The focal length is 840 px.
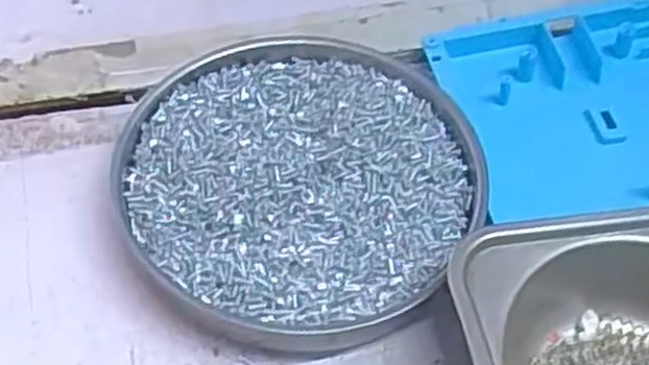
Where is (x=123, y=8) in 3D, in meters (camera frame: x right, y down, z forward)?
(-0.095, -0.082, 0.393)

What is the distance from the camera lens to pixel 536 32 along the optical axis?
0.376 metres

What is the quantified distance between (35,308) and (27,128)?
8.9 centimetres

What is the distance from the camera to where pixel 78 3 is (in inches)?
15.44

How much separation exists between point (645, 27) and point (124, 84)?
230 millimetres

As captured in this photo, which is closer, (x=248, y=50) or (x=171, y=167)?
(x=171, y=167)

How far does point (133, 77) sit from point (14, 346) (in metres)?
0.129

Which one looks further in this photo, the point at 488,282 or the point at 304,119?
the point at 304,119

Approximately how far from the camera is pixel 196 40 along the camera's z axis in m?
0.380

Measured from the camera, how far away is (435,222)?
1.013ft

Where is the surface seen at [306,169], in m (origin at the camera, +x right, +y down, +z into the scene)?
(-0.007, -0.005, 0.331)

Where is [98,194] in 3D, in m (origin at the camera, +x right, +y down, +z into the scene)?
(-0.089, 0.005, 0.329)

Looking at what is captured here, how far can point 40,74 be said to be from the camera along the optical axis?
1.188 ft

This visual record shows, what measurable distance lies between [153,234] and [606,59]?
8.28 inches

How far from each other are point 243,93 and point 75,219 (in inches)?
3.33

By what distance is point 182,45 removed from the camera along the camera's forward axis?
14.85 inches

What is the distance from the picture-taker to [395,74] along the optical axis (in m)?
0.349

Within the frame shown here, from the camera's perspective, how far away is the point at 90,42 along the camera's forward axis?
14.80 inches

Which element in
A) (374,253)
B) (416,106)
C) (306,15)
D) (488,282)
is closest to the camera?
(488,282)

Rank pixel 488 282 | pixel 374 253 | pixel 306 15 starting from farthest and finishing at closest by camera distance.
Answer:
pixel 306 15 > pixel 374 253 > pixel 488 282

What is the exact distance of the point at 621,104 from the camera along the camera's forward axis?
0.357 meters

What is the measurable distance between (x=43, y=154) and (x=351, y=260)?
139 millimetres
